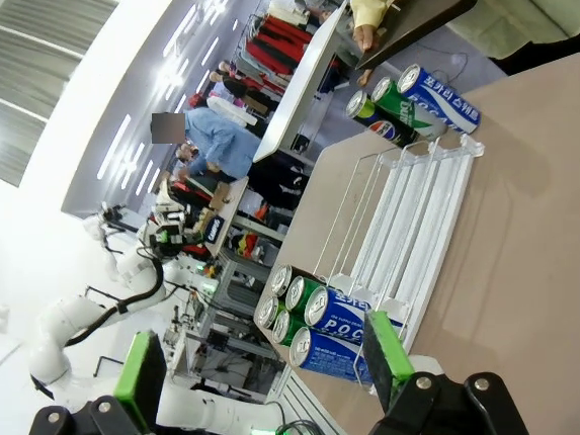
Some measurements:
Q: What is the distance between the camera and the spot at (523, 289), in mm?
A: 337 mm
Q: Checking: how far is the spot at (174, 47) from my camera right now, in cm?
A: 436.4 cm
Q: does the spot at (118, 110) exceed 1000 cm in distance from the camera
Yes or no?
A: no
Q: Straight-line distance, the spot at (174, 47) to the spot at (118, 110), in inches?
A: 46.0 in
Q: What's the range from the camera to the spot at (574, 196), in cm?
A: 31.3 cm
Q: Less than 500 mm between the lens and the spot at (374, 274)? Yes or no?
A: no
